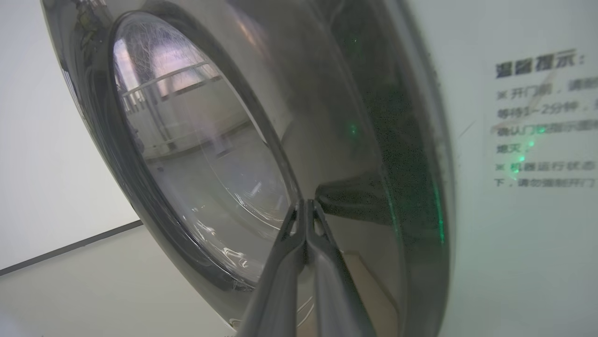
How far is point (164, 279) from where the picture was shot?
774 millimetres
